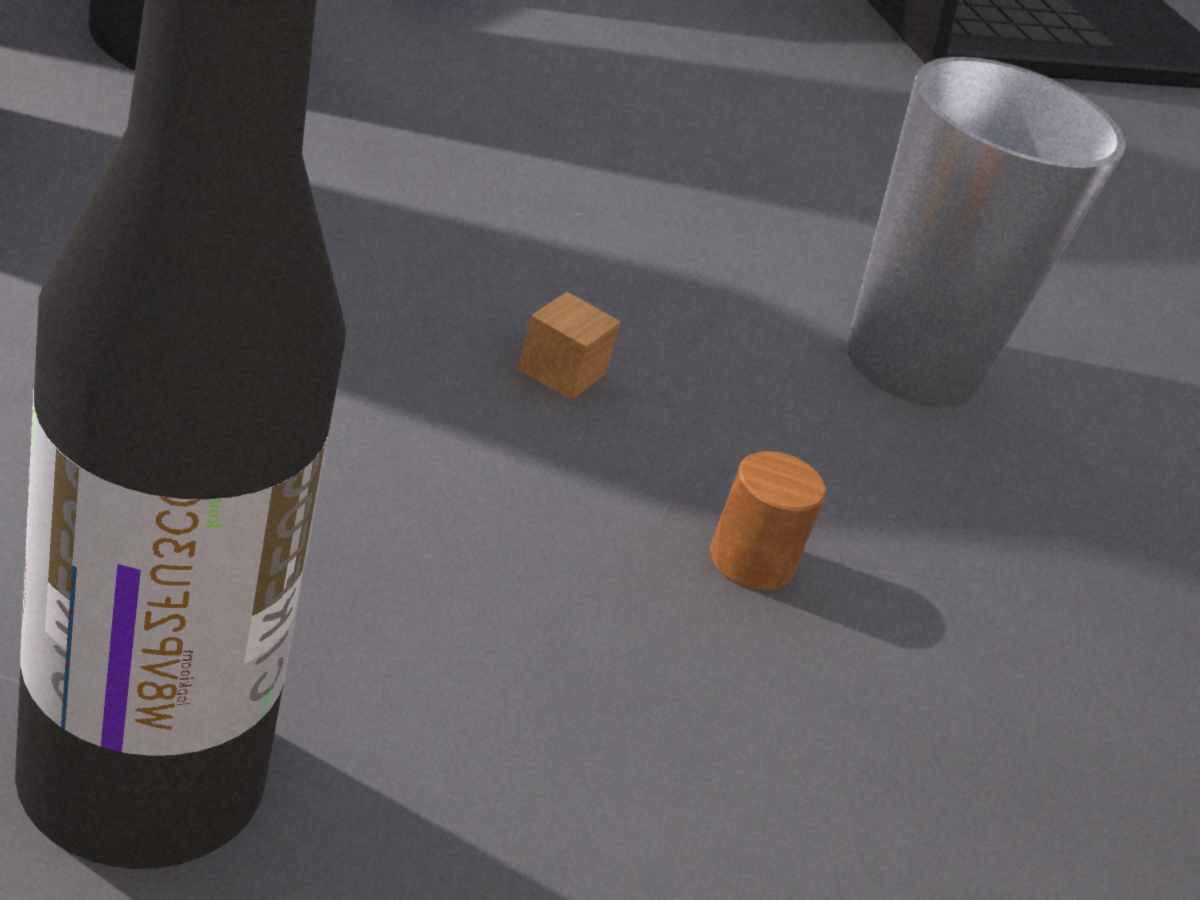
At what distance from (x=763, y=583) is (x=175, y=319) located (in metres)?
0.260

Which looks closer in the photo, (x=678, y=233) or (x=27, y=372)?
(x=27, y=372)

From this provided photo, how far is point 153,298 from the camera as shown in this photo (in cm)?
32.0

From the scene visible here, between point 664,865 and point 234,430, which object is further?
point 664,865

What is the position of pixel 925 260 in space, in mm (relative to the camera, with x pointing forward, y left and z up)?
(608, -113, 66)

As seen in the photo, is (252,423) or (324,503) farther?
(324,503)

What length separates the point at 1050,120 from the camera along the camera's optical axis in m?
0.631

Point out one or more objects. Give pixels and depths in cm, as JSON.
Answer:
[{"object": "cube", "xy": [568, 345], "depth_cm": 58.6}]

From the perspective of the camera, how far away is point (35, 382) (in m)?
0.348

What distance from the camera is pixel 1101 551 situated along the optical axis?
0.600m

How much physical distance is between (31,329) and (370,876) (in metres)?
0.231

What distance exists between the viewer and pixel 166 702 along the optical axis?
0.376 m

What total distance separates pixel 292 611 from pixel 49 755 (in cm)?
6.4

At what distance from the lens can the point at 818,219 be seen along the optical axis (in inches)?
29.07

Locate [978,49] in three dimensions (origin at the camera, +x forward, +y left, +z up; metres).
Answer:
(0.896, -0.193, 0.205)

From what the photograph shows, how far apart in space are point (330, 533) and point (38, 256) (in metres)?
0.159

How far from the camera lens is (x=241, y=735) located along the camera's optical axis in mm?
397

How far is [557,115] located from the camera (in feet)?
2.481
